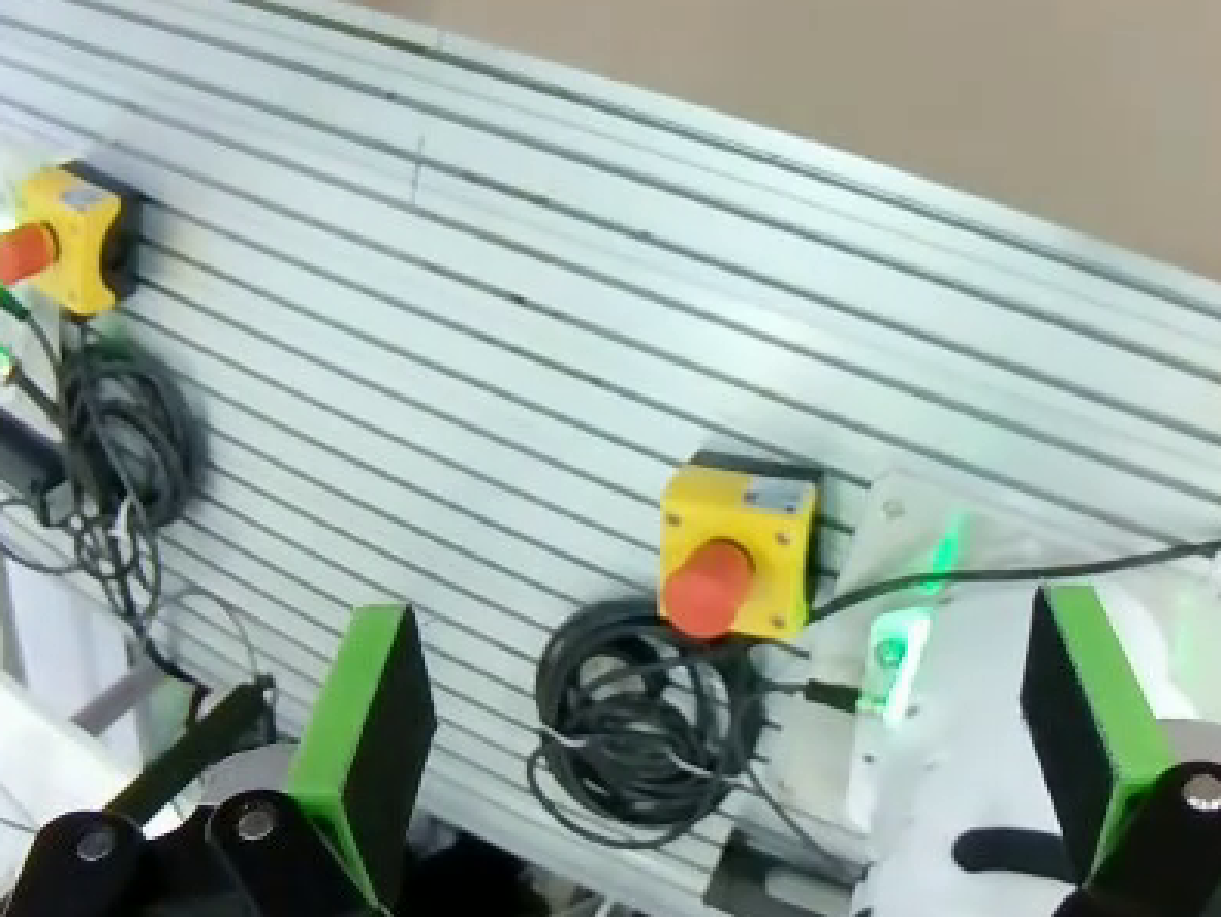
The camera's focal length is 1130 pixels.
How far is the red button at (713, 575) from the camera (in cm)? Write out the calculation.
Real size: about 4.9 cm
Opposite edges: (685, 632), (729, 544)
Size in the image = sqrt((729 - 685)^2 + (632 - 544)^2) = 98 px
Depth = focal length * real size / size in the image = 1130 * 4.9 / 98 = 56.5 cm
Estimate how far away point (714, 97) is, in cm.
40.3
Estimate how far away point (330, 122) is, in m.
0.626
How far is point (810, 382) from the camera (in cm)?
57.5
